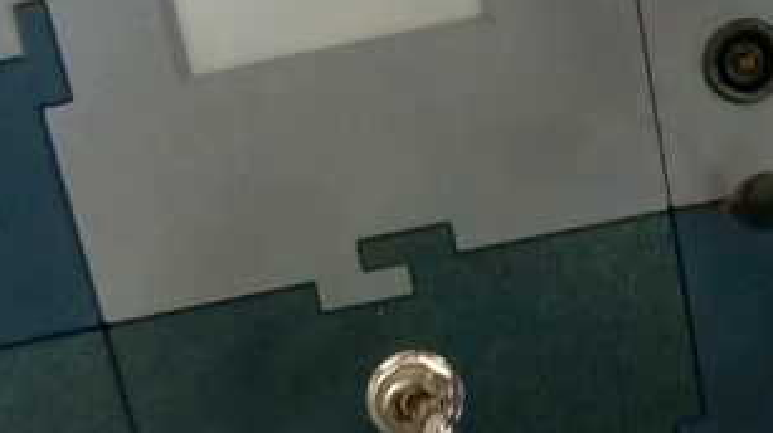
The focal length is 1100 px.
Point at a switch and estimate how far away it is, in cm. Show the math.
Position in the image: (416, 401)
Endpoints: (366, 399), (464, 399)
Span in pixels = 464 − 366 = 98 px
Actual span ≈ 1.7 cm
Distance = focal length × actual span / span in pixels = 1100 × 1.7 / 98 = 19.1 cm
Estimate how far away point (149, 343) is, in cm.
19.1
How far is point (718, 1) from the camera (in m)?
0.180
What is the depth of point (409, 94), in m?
0.182
